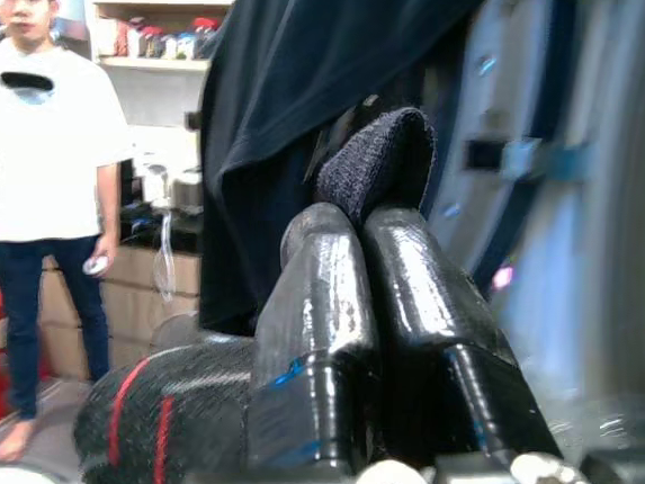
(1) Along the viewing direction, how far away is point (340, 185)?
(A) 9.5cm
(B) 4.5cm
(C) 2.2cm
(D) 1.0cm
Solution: A
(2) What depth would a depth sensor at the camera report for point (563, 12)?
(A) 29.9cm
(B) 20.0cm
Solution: B
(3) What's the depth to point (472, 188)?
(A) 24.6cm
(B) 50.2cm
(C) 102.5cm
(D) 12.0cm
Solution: A
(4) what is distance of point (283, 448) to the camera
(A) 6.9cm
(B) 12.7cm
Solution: A
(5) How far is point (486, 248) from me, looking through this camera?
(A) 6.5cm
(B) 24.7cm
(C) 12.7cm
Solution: B
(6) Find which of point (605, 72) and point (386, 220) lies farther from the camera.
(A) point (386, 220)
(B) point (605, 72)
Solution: B
